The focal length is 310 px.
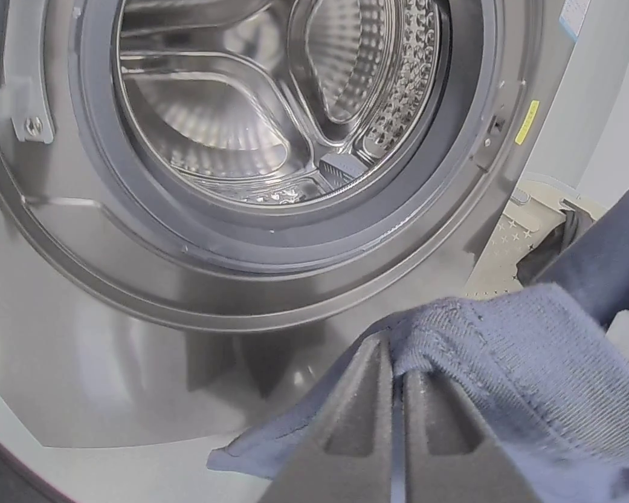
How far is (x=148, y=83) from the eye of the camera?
0.392 meters

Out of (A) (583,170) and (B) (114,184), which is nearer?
(B) (114,184)

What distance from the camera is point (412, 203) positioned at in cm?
30.0

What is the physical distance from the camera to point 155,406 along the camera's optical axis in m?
0.335

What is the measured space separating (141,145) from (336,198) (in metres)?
0.199

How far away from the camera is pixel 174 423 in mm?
370

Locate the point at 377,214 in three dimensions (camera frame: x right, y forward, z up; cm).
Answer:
(6.3, 31.0, 3.6)

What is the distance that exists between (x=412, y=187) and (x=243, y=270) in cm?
18.1

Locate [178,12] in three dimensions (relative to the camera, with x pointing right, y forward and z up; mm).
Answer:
(-203, 338, 301)

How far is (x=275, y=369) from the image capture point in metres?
0.371

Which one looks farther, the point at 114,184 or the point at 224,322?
the point at 224,322

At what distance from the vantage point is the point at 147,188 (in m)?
0.197

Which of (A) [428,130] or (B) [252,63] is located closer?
(A) [428,130]

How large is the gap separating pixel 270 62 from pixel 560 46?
0.403 meters

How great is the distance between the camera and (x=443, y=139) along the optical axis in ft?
0.937

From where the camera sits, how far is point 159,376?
30.4cm

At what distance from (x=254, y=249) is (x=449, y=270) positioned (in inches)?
10.82

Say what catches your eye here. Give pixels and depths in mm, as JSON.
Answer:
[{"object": "drum", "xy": [284, 57], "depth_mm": 419}]
